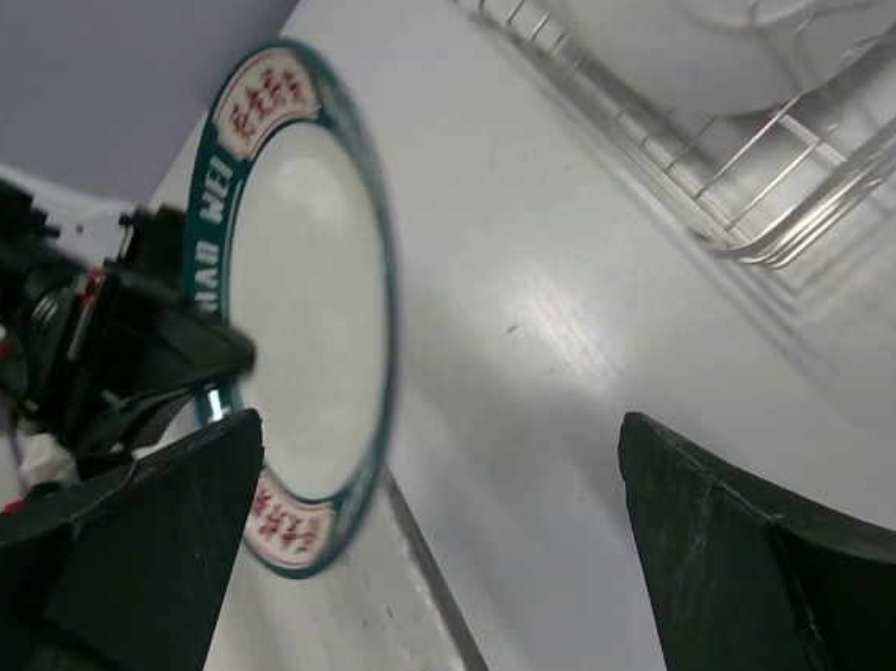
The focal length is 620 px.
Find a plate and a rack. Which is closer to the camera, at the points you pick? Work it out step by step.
Plate: pixel (287, 233), depth: about 25.6 cm
Rack: pixel (759, 184), depth: about 38.2 cm
Depths: 25.6 < 38.2
Closer to the camera: plate
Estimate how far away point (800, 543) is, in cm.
7.2
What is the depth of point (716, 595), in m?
0.09
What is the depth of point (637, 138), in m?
0.44
